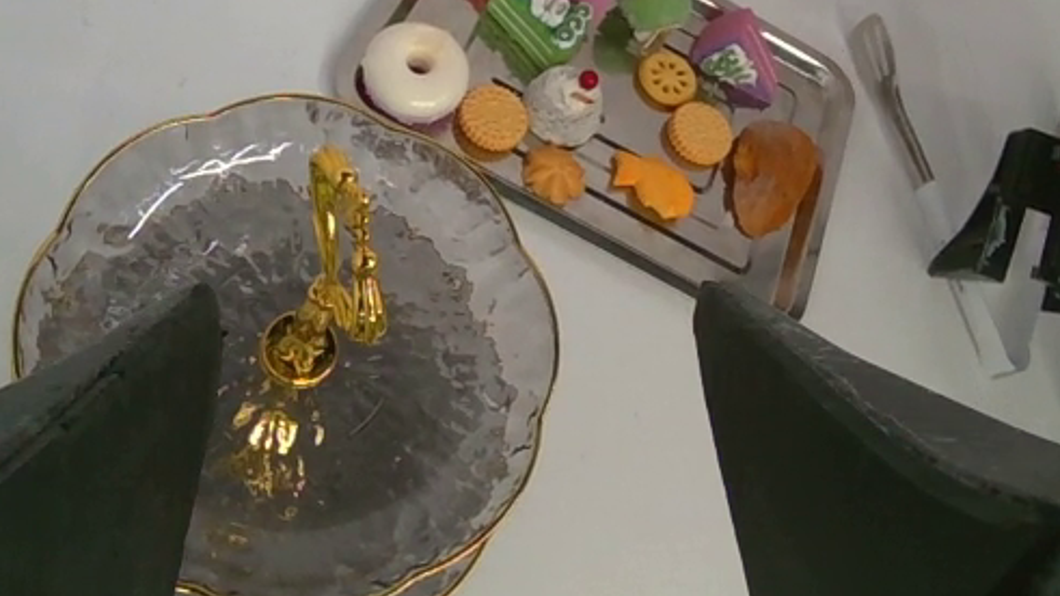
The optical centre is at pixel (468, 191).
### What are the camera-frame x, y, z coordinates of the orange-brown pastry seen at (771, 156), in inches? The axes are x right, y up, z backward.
[8.4, 1.0, -25.8]

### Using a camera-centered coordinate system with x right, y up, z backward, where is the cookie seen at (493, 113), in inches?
[0.6, 2.0, -24.3]

